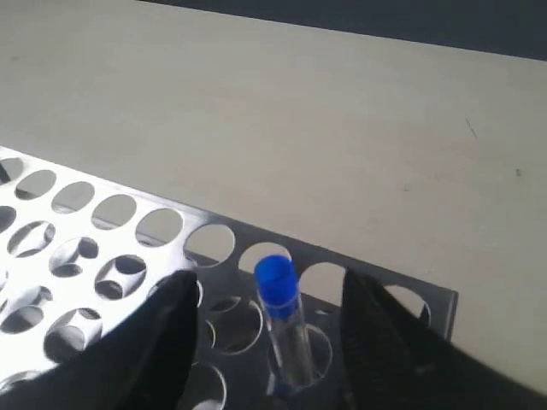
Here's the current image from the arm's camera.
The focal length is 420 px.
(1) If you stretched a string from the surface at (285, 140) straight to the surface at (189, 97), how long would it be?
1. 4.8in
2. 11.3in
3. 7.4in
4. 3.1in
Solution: 1. 4.8in
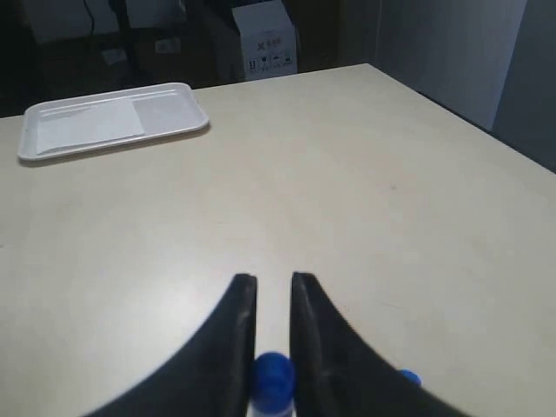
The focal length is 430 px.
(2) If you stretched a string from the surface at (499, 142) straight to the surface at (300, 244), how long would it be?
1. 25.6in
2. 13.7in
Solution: 2. 13.7in
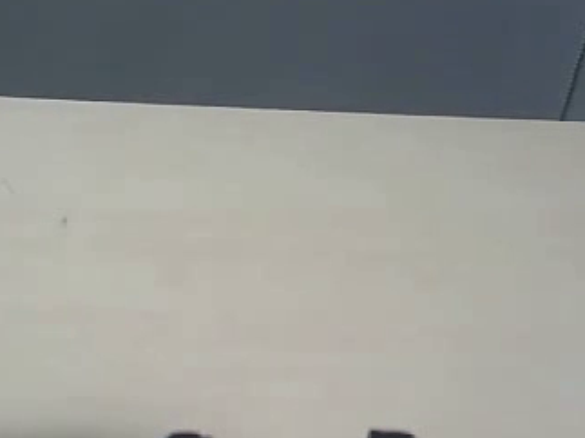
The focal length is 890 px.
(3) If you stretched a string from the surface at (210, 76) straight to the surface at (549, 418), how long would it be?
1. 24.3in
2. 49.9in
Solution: 1. 24.3in
